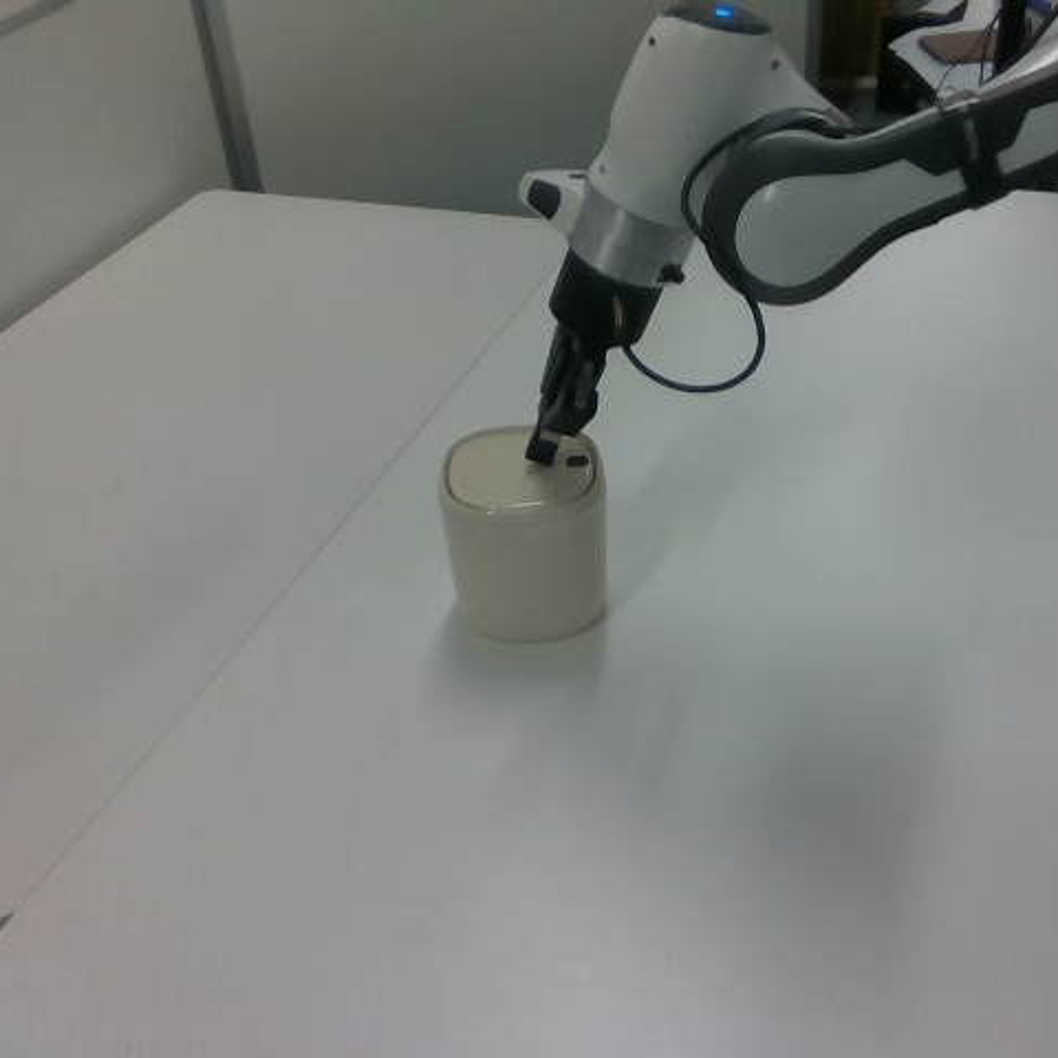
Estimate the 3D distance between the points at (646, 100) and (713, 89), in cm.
4.3
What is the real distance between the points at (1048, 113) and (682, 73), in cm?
22.2
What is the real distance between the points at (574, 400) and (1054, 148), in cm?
35.6
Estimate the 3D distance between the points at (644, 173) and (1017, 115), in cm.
23.6
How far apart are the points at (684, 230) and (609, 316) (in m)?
0.08
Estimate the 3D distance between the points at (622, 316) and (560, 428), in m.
0.10
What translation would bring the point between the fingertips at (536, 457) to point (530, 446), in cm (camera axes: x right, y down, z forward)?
-0.5, -0.8, -1.4
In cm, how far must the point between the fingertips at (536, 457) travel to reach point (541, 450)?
2.1
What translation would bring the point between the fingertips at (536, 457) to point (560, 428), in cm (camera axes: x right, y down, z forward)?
1.9, -1.9, -5.2
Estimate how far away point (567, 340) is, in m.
1.01
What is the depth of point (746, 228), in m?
0.80
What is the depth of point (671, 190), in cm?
88.7
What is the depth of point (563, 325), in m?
0.96
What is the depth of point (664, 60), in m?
0.85
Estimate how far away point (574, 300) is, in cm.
94.8
